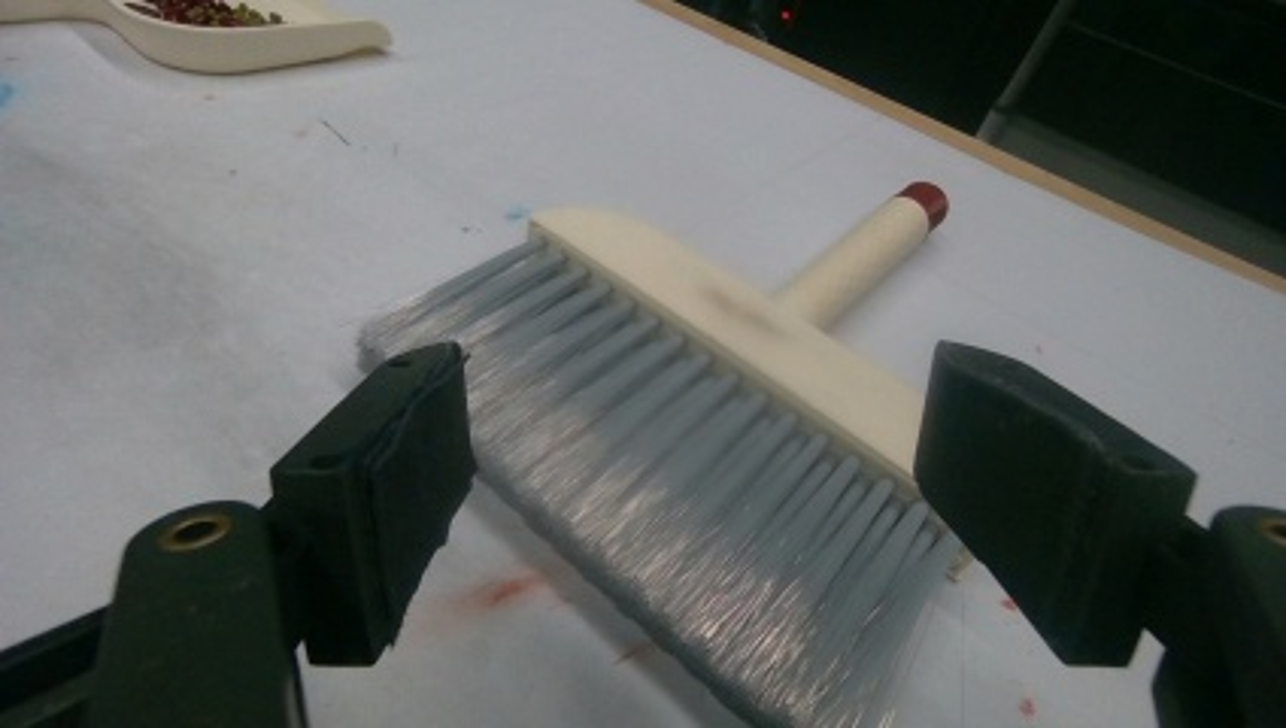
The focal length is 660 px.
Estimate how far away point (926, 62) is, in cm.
157.1
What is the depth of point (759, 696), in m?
0.127
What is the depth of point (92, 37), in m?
0.279
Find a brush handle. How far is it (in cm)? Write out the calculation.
Position in the image: (844, 271)
Opposite edges: (848, 234), (884, 275)
Apparent size = sqrt((884 - 848)^2 + (275 - 234)^2) = 55 px
Actual size: about 2.1 cm
Depth = focal length * actual size / apparent size = 660 * 2.1 / 55 = 25.2 cm
